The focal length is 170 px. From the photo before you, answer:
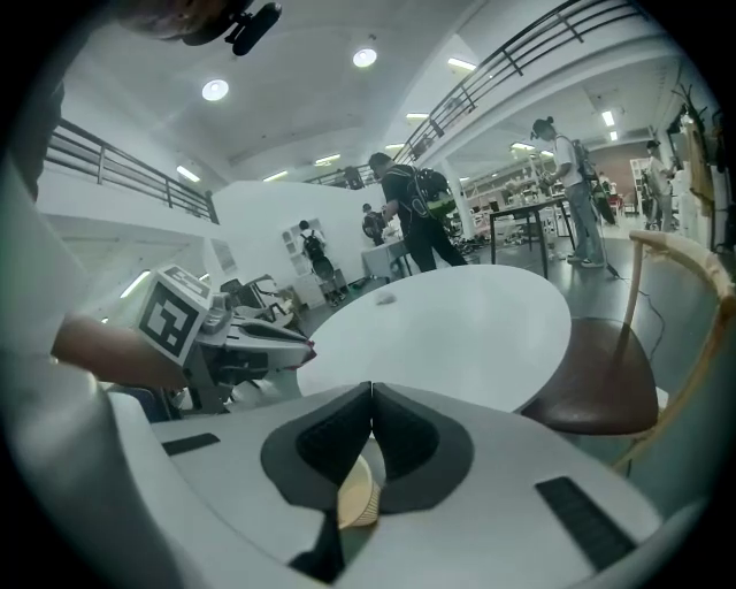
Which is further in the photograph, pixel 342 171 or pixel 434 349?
pixel 342 171

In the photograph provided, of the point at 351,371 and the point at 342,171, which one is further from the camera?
the point at 342,171

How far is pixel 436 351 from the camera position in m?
0.235

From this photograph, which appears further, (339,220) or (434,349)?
(339,220)

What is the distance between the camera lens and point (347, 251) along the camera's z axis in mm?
4566

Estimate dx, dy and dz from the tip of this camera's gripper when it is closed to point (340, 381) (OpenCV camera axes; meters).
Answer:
(-0.039, 0.079, 0.138)

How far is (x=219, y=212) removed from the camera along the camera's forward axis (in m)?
3.392

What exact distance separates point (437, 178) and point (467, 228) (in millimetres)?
3872

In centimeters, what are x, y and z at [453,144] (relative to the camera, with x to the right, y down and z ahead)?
(209.4, -383.9, 337.1)

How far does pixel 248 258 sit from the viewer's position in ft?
12.467

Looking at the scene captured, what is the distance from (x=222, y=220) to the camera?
346.0 centimetres

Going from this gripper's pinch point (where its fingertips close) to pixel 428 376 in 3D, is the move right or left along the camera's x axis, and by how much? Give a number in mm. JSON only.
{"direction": "right", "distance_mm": 77}

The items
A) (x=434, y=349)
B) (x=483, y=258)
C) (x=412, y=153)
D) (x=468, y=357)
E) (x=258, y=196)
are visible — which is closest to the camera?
(x=468, y=357)

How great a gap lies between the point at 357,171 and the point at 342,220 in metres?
3.032

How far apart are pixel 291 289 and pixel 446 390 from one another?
4.581 meters

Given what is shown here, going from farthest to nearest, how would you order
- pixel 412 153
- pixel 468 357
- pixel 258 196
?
pixel 412 153, pixel 258 196, pixel 468 357

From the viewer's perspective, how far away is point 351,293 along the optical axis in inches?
154.59

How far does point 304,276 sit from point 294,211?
5.721ft

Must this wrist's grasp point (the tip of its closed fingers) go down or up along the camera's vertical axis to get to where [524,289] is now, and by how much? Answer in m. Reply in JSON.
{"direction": "up", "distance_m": 0.063}

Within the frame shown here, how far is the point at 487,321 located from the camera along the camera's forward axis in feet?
0.803

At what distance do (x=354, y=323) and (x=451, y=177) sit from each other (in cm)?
545.9

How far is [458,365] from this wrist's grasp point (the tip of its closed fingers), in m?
0.149

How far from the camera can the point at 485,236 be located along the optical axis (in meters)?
4.079

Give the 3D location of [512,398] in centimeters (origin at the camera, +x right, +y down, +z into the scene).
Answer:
(13.5, 10.0, 12.4)

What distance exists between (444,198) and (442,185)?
0.110 m

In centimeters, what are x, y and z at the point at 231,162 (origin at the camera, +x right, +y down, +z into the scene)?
(-510.5, -481.0, 437.8)

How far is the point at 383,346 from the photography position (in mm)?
295
